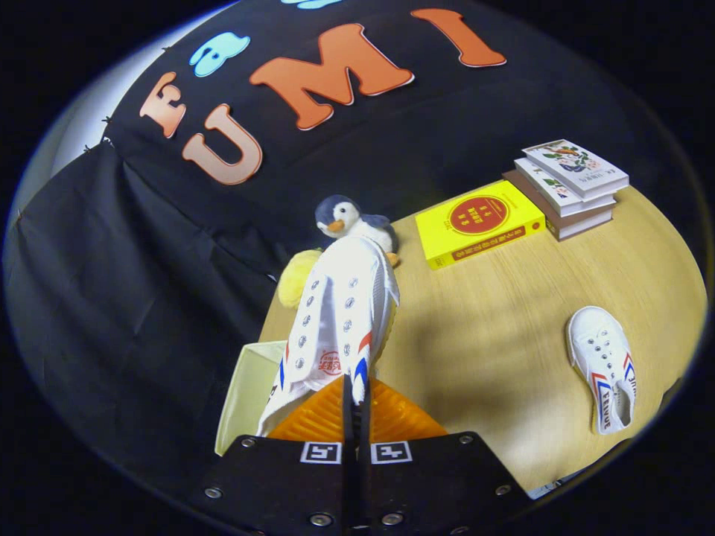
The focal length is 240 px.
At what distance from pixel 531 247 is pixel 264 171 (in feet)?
2.578

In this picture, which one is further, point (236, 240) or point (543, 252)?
point (236, 240)

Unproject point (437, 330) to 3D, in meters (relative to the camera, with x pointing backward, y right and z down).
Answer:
(-0.386, 0.136, 0.119)

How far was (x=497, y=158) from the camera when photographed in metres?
0.549

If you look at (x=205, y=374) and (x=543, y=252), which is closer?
(x=543, y=252)

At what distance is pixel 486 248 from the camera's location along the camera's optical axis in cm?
44.0

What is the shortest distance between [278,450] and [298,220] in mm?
875

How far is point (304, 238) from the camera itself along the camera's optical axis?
0.938 m

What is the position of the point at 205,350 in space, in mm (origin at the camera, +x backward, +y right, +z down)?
(-827, -636, 388)

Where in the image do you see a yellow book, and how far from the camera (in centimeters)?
(478, 222), 45.9 centimeters

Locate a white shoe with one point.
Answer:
[342, 320]

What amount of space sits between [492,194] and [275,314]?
69.7 centimetres

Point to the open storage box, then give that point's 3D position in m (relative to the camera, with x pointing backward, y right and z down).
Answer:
[243, 391], at (-0.354, -0.206, 0.253)

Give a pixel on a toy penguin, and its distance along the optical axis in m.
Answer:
(348,219), 0.513 m

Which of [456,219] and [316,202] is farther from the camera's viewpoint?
[316,202]

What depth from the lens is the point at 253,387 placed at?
373 millimetres

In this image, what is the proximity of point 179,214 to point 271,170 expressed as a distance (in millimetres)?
539

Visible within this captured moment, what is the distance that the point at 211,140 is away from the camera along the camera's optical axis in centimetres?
60.8

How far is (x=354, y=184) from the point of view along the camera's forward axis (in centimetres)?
71.2

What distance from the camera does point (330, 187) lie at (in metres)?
0.732

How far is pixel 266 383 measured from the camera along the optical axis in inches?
15.68
